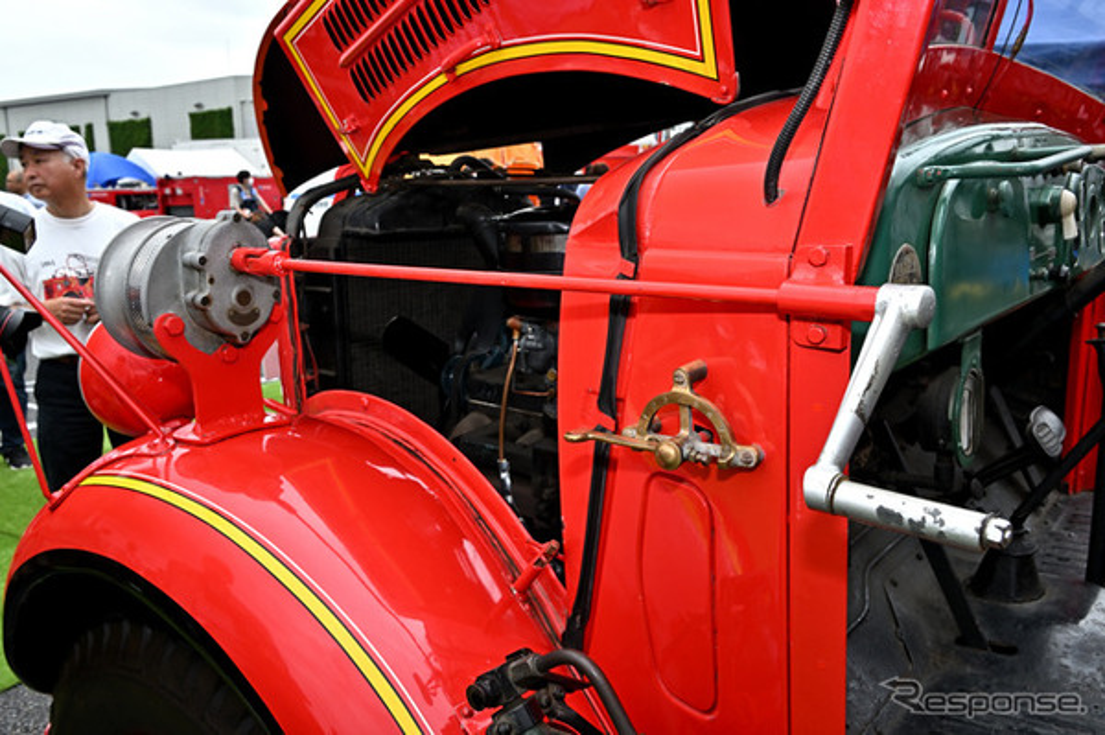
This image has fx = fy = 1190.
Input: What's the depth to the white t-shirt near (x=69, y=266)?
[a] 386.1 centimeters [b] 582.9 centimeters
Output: [a] 386.1 centimeters
